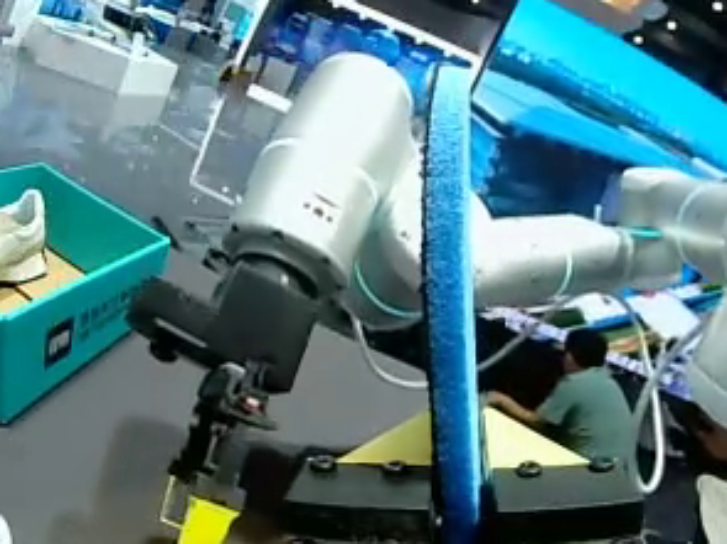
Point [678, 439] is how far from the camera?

Approx. 272.2 cm.

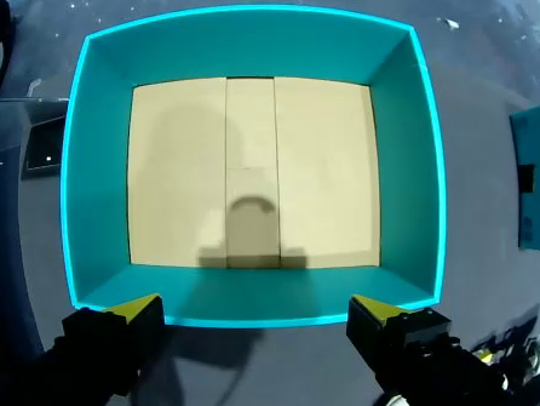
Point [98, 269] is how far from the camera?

Approx. 24.1 cm.

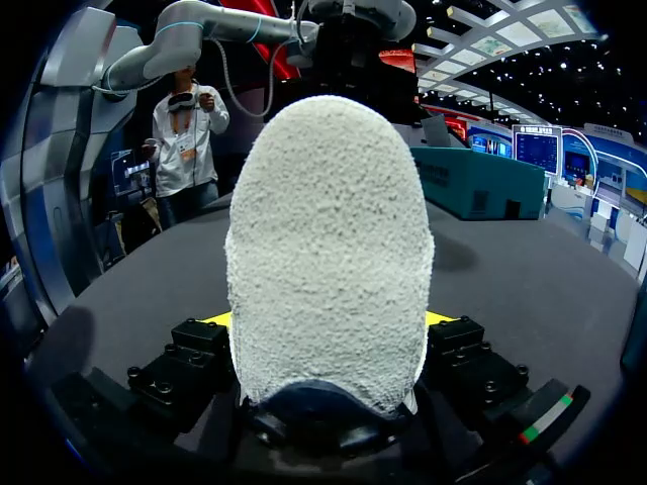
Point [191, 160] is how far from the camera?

Approx. 98.9 cm.

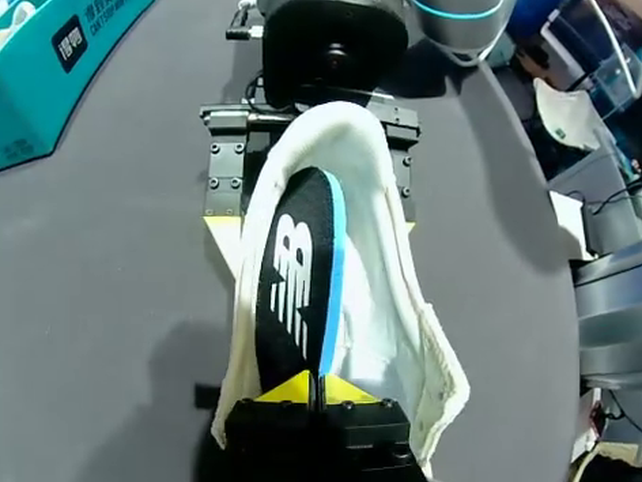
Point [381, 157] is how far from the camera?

Approx. 11.0 cm.

